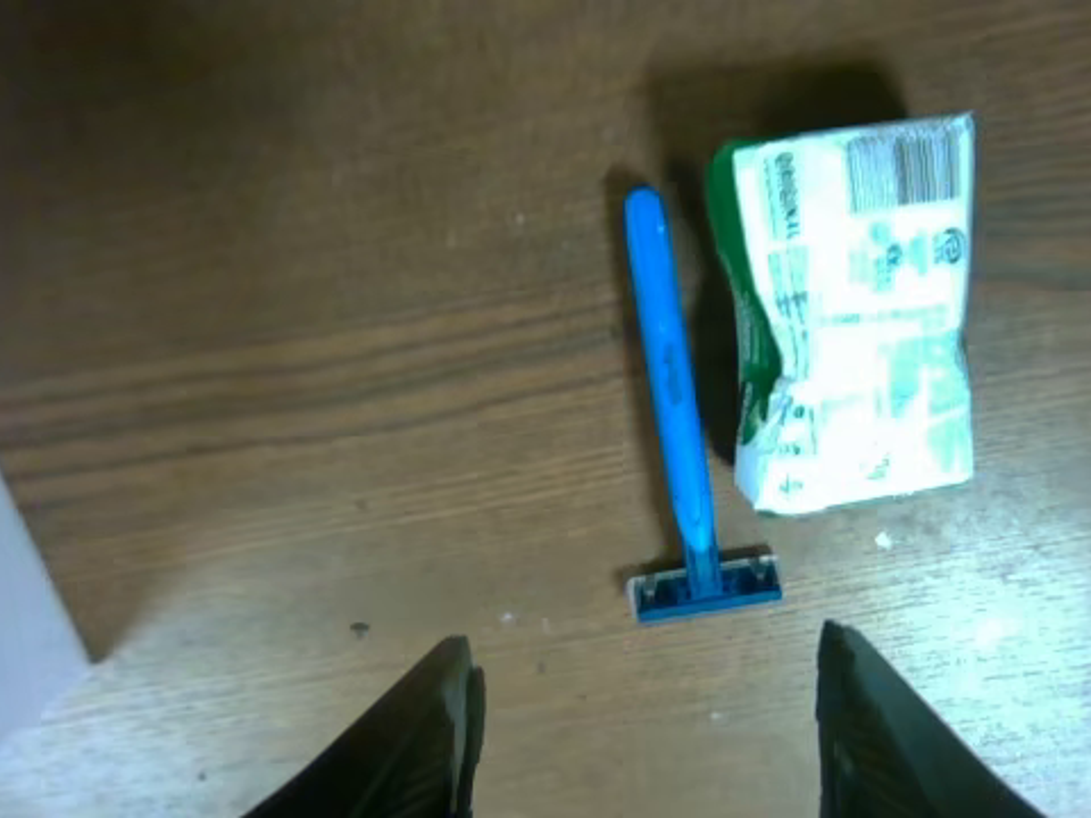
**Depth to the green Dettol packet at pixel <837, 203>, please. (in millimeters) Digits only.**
155

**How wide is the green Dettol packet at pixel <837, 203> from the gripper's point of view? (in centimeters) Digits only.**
5.1

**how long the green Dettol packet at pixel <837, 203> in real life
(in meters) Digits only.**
0.082

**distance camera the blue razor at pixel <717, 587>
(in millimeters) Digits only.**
197

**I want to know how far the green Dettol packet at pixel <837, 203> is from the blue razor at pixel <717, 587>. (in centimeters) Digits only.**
10.2

